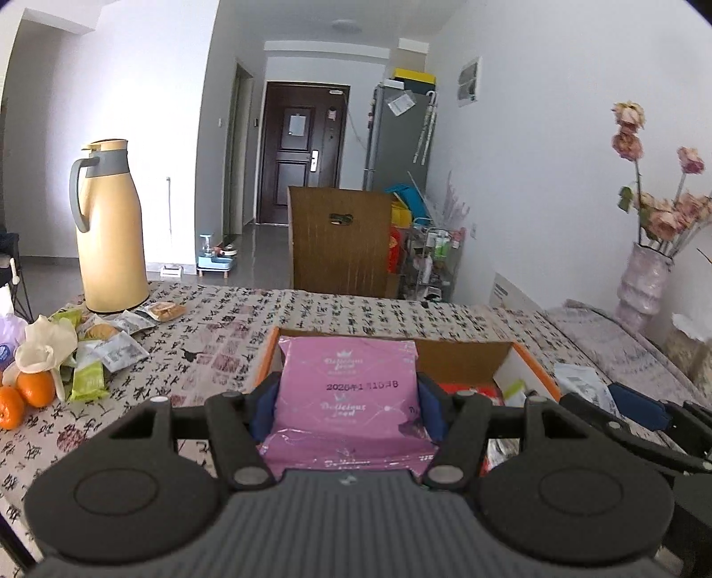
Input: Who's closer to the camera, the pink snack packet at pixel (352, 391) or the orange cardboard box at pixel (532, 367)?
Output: pink snack packet
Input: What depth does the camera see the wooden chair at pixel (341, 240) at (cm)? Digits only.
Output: 118.0
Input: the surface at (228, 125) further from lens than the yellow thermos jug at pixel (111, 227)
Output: yes
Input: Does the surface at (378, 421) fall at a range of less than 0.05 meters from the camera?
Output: no
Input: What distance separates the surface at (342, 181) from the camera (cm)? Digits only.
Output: 451.1
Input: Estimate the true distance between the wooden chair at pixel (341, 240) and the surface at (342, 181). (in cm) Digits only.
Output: 363.0
